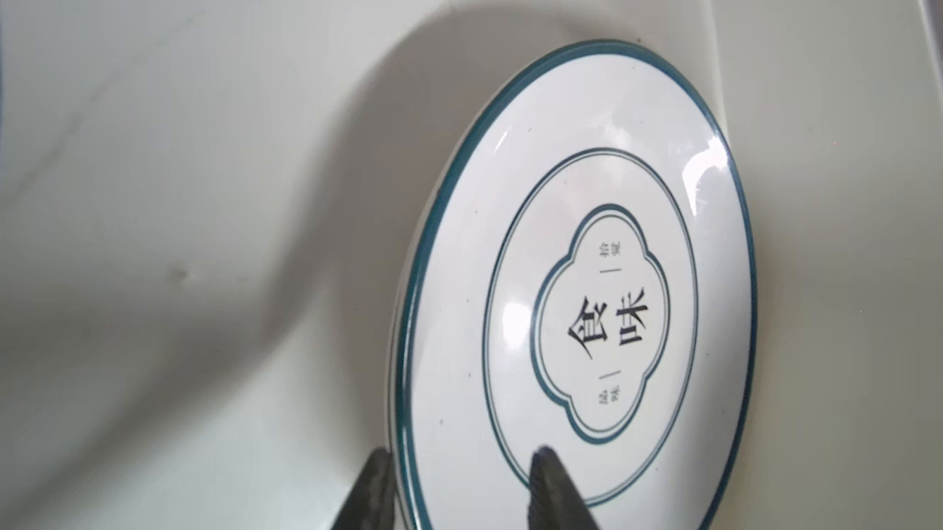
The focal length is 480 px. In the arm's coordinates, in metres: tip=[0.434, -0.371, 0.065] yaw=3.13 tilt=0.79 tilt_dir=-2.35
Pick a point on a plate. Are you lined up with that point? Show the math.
Plate: at (574, 337)
Spot straight below the gripper: (391, 429)
Gap right in the picture ≈ 0.070 m
Gap up in the picture ≈ 0.012 m
Picture right, in the arm's axes = (cos(yaw), sin(yaw)) = (cos(3.13), sin(3.13)) = (-1.000, 0.012)
Picture up, in the arm's axes = (-sin(yaw), cos(yaw)) = (-0.012, -1.000)
Move = gap right × picture right + gap up × picture up = 0.070 × (-1.000, 0.012) + 0.012 × (-0.012, -1.000) = (-0.070, -0.011) m
Goal = tip + move = (0.434, -0.371) + (-0.070, -0.011) = (0.364, -0.382) m
Length of the move = √((-0.070)² + (-0.011)²) = 0.071 m
Lined up (within 0.02 m)? 0.071 ≥ 0.02, so no
